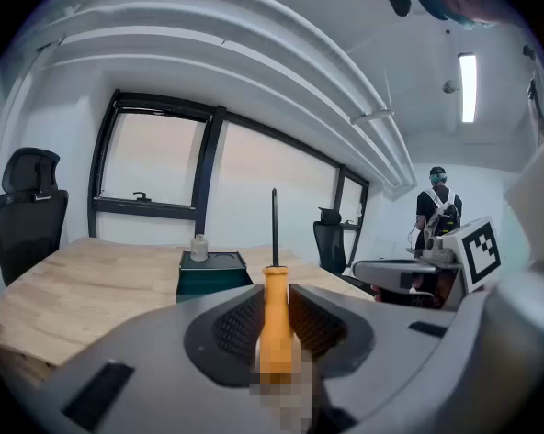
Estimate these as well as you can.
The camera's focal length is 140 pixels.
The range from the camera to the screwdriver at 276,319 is 100 millimetres.
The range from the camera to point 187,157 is 911 millimetres.
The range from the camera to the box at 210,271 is 437 millimetres.
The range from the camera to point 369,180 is 2138 millimetres.
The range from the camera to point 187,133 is 866 millimetres.
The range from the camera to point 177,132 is 830 millimetres.
